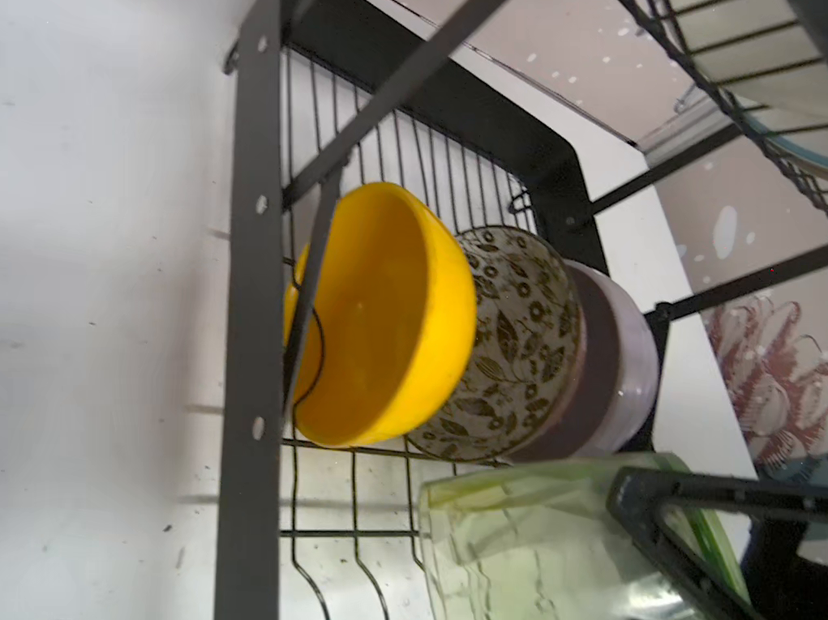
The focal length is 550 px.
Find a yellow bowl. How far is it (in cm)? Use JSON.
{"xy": [370, 297], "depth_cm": 27.0}
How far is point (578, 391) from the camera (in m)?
0.273
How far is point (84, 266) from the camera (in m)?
0.247
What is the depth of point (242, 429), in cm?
21.6
